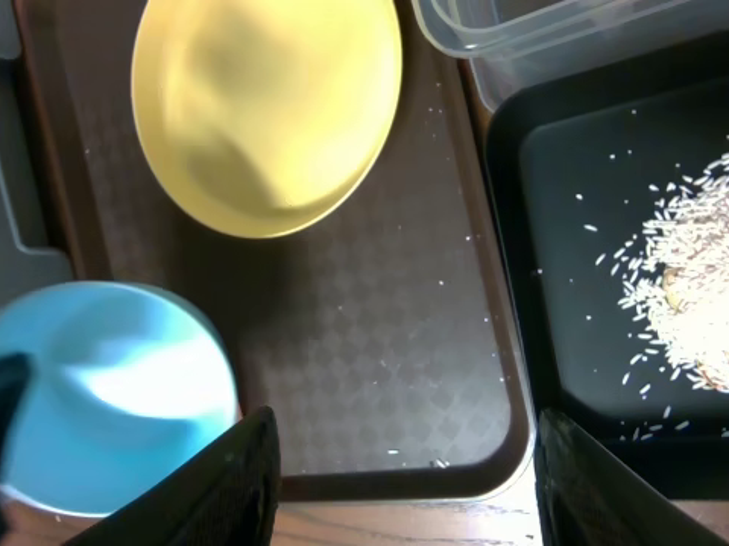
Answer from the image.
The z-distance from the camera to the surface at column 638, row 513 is 2 in.
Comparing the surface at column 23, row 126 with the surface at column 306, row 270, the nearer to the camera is the surface at column 306, row 270.
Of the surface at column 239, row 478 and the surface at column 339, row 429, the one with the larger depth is the surface at column 339, row 429.
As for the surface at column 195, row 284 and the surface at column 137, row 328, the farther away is the surface at column 195, row 284.
